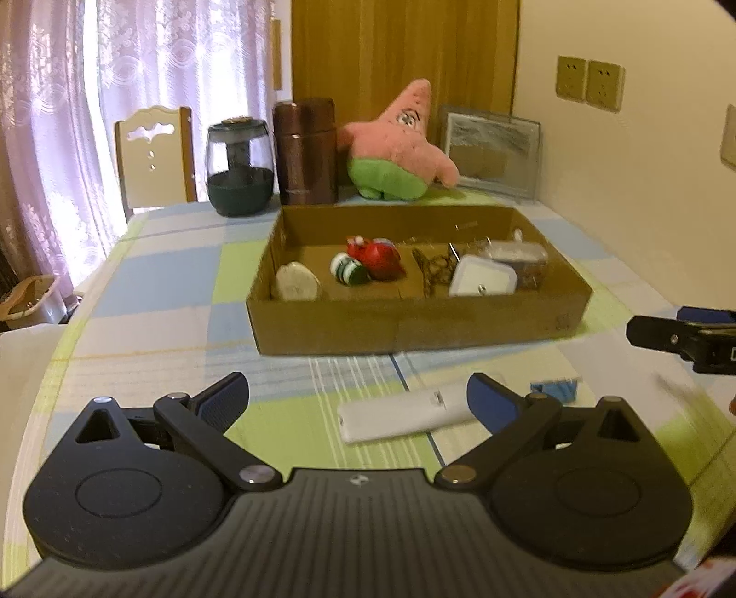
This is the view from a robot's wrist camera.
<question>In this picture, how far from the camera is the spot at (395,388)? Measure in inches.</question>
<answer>Close to 11.4 inches.</answer>
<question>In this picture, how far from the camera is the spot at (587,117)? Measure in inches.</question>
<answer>Close to 18.5 inches.</answer>
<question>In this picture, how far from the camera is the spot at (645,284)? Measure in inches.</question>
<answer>Close to 16.3 inches.</answer>
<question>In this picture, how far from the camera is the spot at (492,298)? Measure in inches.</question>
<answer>Close to 11.1 inches.</answer>
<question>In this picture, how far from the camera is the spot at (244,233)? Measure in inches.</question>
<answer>Close to 20.3 inches.</answer>
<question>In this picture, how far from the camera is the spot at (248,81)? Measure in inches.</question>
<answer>Close to 46.0 inches.</answer>
